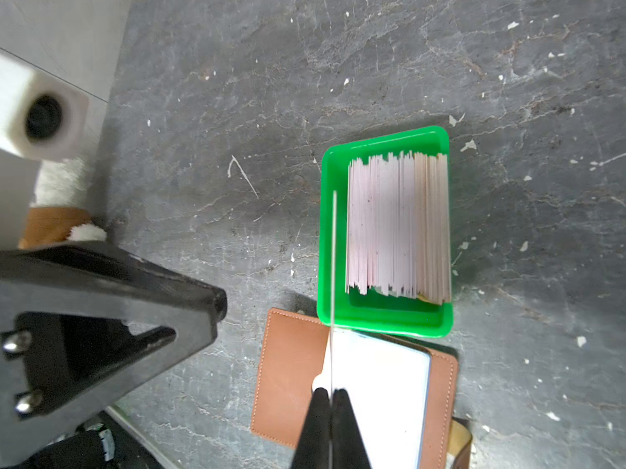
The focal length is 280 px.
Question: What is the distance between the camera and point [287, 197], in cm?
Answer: 29.6 centimetres

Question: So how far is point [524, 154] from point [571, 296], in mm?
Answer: 95 millimetres

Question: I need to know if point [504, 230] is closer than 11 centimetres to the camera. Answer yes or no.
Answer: No

